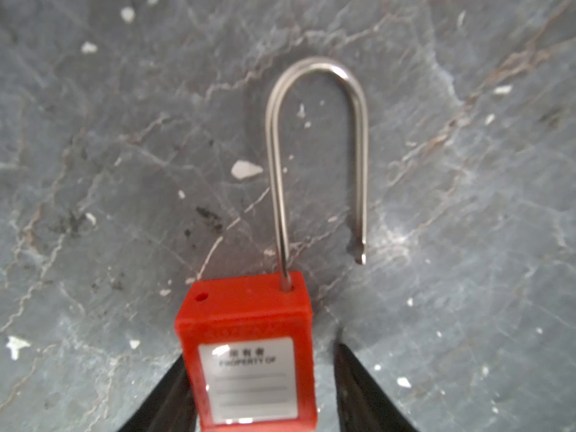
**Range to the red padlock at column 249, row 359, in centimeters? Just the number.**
7

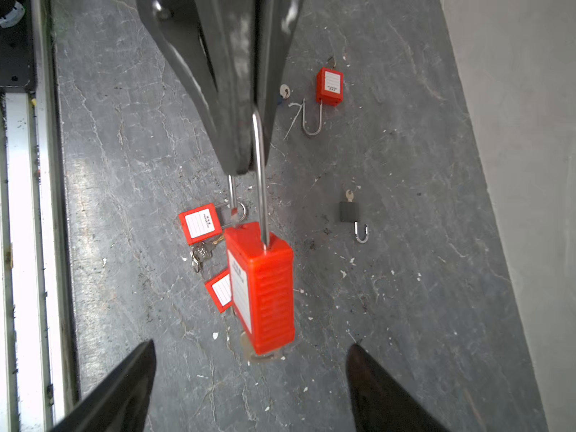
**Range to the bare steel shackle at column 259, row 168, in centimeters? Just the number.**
9

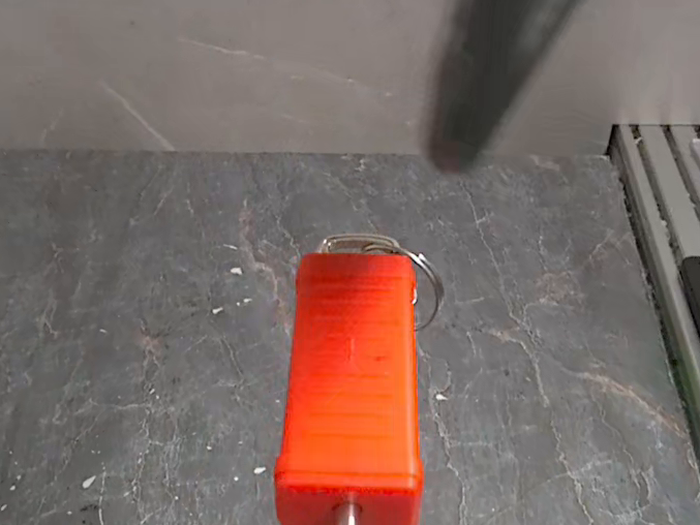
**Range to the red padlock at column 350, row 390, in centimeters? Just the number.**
10

